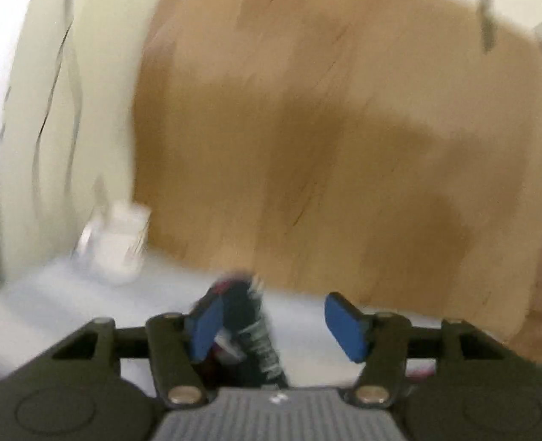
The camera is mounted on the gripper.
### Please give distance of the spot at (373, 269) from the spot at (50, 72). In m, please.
~0.708 m.

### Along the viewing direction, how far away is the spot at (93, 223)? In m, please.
~0.416 m.

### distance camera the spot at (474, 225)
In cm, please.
~46.2 cm.

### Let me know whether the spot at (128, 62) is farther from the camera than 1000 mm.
No.

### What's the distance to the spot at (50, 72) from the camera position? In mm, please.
~460 mm.

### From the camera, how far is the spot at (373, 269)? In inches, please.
~19.9 in.

